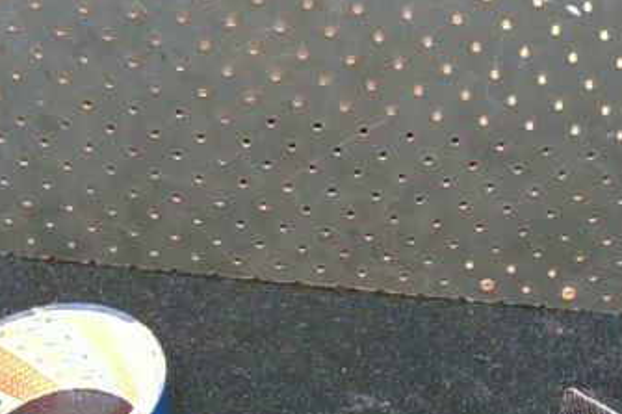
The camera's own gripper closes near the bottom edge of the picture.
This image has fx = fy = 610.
* **the tape roll at pixel column 49, row 407 distance (gripper tips):** 220 mm
